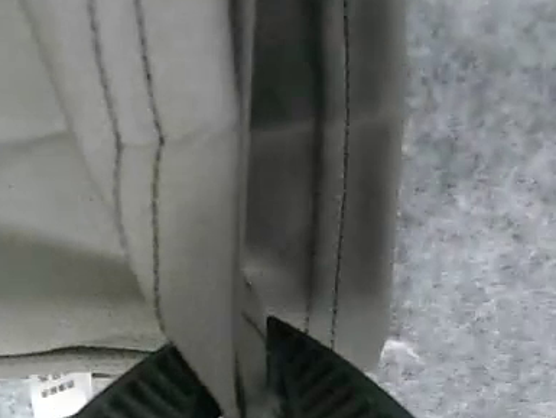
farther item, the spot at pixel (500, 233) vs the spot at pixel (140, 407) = spot at pixel (500, 233)
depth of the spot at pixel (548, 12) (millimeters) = 133
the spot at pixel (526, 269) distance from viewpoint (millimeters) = 156
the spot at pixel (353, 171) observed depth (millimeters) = 140
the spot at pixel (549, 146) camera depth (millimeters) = 144
